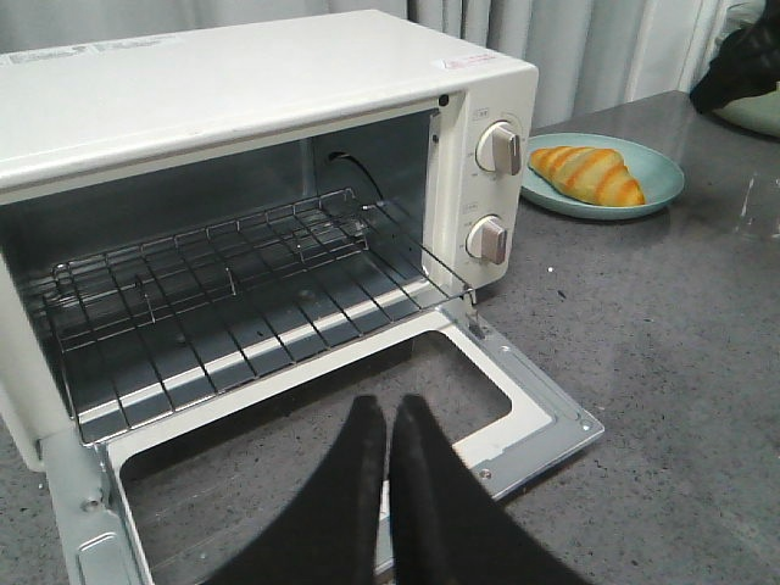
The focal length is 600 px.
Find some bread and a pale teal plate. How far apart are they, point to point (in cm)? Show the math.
Bread: at (586, 173), depth ≈ 64.1 cm
Pale teal plate: at (662, 179), depth ≈ 68.2 cm
Gap across the image ≈ 9.8 cm
Depth gap = 68.2 - 64.1 = 4.1 cm
Total distance = √(gap across the image² + depth gap²) = √(9.8² + 4.1²) = 10.6 cm
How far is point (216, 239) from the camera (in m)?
0.508
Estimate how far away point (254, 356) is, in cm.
40.4
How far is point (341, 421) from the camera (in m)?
0.405
